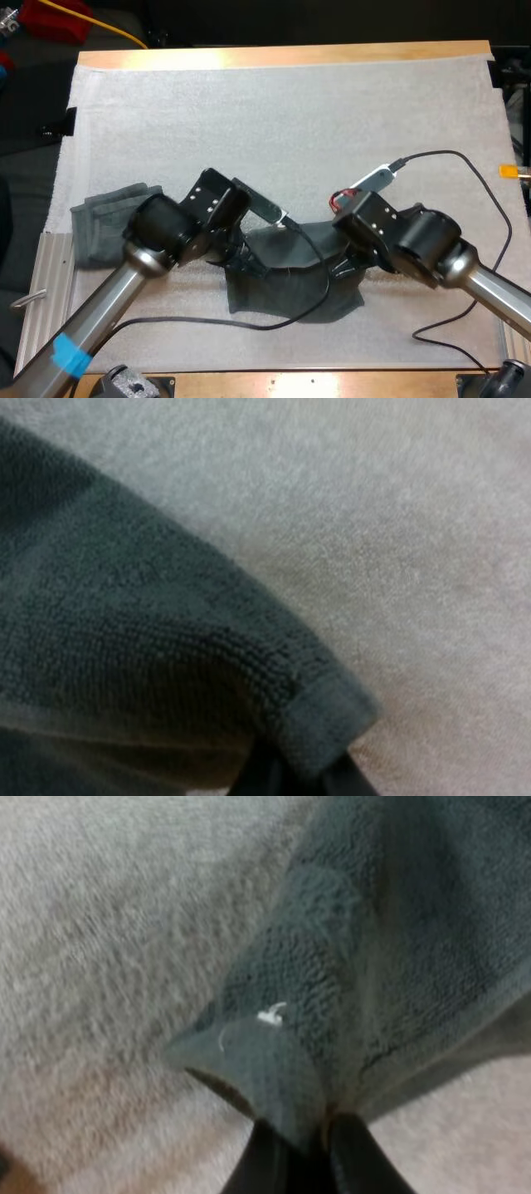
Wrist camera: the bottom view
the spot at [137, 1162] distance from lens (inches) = 12.6
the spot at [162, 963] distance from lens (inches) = 12.2
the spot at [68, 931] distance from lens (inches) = 12.2
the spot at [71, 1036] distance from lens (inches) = 12.4
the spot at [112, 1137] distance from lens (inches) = 12.5
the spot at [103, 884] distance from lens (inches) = 12.2
